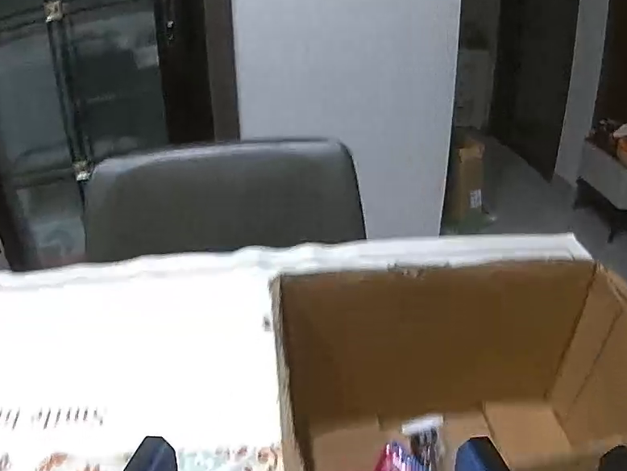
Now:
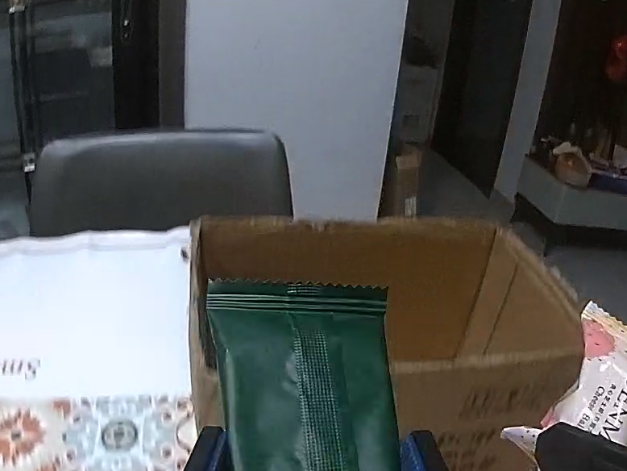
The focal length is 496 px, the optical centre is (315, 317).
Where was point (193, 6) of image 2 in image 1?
[238, 3]
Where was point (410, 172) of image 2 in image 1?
[473, 164]
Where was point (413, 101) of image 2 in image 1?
[467, 85]
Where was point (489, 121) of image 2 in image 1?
[546, 103]
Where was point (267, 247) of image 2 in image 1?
[355, 297]
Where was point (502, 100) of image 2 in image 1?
[558, 82]
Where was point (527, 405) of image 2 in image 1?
out of view
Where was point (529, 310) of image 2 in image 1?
out of view
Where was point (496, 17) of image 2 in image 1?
out of view
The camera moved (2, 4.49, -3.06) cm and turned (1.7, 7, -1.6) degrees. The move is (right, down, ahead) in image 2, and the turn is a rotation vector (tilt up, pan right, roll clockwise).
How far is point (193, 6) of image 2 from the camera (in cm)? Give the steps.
Match in image 1: (238, 3)
Lens distortion: too large to triangulate
Estimated depth: about 104.6 cm
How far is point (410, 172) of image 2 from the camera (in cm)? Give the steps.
Match in image 1: (473, 164)
Lens distortion: too large to triangulate
Estimated depth: about 148.0 cm
